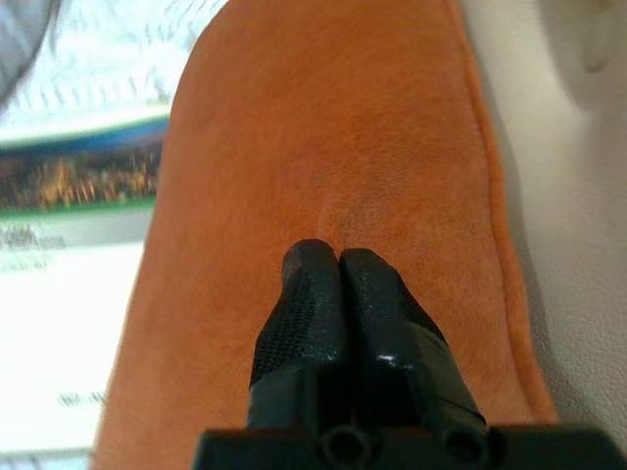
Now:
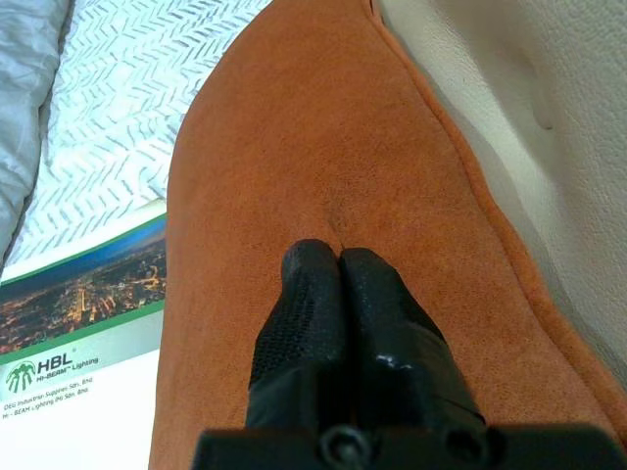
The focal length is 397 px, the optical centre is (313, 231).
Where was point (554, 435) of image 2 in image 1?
on the gripper
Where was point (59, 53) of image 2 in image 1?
out of view
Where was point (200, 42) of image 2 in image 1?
out of view
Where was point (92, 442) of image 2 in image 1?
[40, 315]
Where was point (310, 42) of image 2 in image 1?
out of view
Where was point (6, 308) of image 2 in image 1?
out of view
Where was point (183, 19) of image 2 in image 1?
out of view
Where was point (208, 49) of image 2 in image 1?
out of view
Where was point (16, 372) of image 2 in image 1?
out of view
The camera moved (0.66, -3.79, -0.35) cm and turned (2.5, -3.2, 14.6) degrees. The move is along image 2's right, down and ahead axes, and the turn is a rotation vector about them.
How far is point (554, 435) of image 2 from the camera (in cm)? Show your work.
In image 1: it moves with the camera, so can't triangulate
Depth by eye ≈ 5.4 cm
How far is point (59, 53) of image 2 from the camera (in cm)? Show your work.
In image 1: out of view, so can't triangulate
Depth by eye ≈ 61.2 cm
